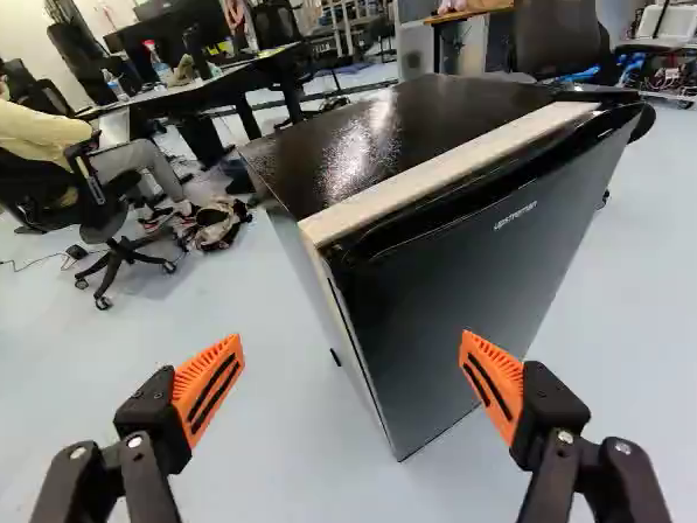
Along the camera's viewing axis, the spot at pixel (202, 30) is 1.74 m out.
When the spot at pixel (394, 137) and the spot at pixel (209, 99) are compared by camera distance, the farther is the spot at pixel (209, 99).
The z-distance from the camera to the spot at pixel (171, 232) is 2.07 m.
The range from the camera to the spot at pixel (368, 208) is 0.29 m.
Depth-wise, of the spot at pixel (493, 328) and the spot at pixel (285, 54), the nearer is the spot at pixel (493, 328).
Measured point to point, the spot at pixel (285, 54) and the spot at pixel (368, 208) are 2.29 m apart.
